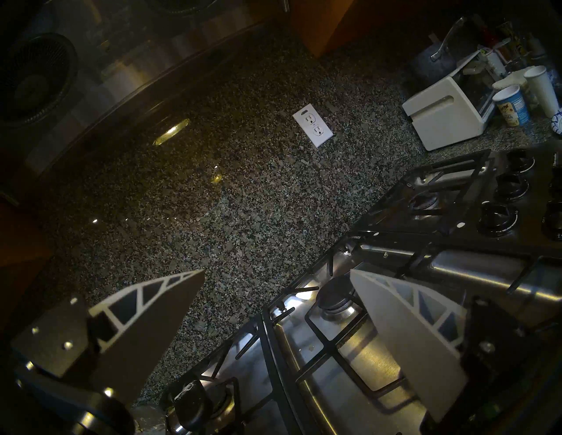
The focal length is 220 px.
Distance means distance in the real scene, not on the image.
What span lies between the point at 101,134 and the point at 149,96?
144mm

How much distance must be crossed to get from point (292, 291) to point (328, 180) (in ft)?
1.037

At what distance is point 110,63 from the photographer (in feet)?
1.181

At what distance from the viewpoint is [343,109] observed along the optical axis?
0.606m

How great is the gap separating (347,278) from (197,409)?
1.021ft

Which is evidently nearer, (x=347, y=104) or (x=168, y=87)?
(x=168, y=87)

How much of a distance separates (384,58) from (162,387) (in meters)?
1.226

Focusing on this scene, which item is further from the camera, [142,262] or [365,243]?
[142,262]

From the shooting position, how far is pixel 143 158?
1.602ft

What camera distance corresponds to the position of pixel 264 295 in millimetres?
549

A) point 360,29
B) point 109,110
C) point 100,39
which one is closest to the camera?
point 100,39

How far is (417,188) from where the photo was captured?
0.487 meters

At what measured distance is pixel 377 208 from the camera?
53.5cm

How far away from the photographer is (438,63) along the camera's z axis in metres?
0.477

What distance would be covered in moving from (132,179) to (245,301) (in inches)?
16.19

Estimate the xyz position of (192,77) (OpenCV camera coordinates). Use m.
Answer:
(-0.215, -0.351, 0.499)

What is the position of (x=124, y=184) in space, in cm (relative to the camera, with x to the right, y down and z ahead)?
(-36.8, -7.4, 47.7)

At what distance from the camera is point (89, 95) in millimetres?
379

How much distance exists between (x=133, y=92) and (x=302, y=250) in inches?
22.46

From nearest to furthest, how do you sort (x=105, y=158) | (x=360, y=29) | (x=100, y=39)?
(x=100, y=39) < (x=105, y=158) < (x=360, y=29)

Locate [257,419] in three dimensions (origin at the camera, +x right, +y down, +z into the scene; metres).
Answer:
(-0.025, 0.255, 0.227)

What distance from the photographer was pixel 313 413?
216 millimetres

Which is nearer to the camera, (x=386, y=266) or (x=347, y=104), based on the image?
(x=386, y=266)
